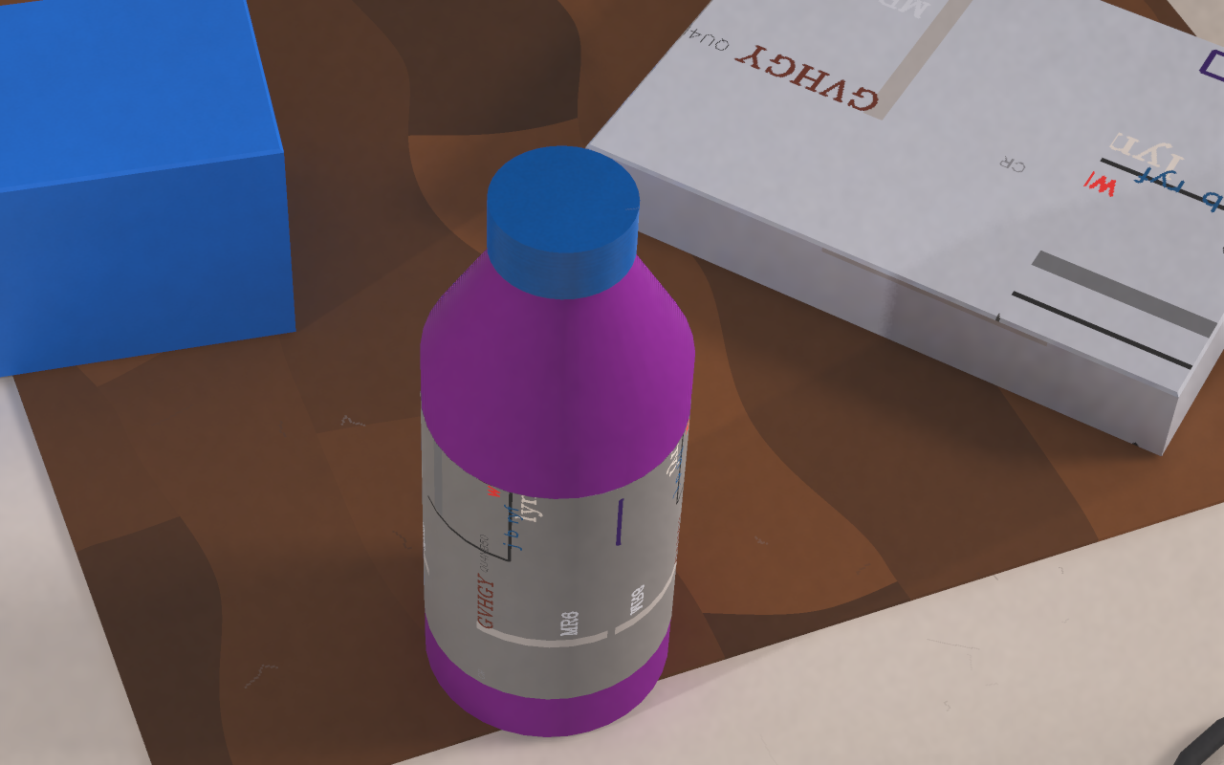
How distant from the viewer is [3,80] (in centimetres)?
67.3

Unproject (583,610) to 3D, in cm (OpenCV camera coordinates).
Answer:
(-0.6, 4.9, 59.5)

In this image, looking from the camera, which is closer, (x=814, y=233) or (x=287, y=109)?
(x=814, y=233)

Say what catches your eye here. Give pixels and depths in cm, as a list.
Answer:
- bottle (554, 455): 55.5 cm

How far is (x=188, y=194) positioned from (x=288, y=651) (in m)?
0.113

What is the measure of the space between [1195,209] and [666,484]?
0.679 feet

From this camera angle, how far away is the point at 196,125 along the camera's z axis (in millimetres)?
666

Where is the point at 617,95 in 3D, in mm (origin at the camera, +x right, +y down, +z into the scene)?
(1, -81, 775)

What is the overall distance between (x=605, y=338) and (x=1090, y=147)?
9.06 inches

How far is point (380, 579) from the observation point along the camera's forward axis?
657 mm

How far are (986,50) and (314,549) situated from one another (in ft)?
0.780

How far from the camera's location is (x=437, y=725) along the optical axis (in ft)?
2.068

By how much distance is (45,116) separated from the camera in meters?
0.666

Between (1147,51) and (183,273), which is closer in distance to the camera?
(183,273)

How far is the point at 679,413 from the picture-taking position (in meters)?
0.569

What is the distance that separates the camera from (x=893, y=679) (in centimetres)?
64.5

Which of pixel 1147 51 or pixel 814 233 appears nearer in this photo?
pixel 814 233

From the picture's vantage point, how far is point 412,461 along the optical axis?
0.682 meters
